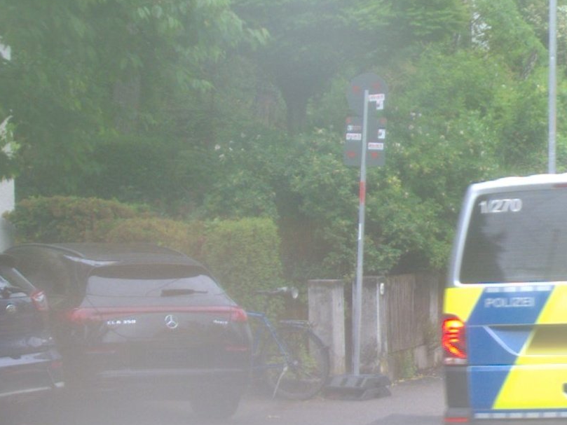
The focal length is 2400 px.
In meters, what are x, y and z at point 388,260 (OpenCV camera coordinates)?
(1.10, 0.49, 24.98)

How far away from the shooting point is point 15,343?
17504 mm

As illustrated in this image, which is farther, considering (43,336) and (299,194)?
(299,194)

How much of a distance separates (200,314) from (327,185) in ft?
19.6

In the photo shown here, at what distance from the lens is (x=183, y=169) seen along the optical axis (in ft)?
92.6

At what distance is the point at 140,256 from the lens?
19655 millimetres

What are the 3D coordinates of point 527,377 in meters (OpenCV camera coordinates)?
(1.41, 0.95, 13.84)

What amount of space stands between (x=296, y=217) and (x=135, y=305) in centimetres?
616

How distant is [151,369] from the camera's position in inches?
754

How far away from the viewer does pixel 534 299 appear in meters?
13.8

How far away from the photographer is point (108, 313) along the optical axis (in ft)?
62.7

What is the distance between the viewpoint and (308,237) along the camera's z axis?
26.4 metres

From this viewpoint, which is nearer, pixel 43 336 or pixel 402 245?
pixel 43 336

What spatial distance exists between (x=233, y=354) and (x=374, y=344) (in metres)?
3.70

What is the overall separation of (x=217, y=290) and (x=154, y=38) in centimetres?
398

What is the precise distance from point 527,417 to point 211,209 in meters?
13.9

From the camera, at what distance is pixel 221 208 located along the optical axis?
25.4 meters

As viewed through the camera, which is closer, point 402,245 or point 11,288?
point 11,288

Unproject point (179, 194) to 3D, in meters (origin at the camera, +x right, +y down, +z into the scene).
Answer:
(-1.21, -0.21, 28.10)

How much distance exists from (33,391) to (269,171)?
8.62 m

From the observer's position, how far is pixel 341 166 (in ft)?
81.6
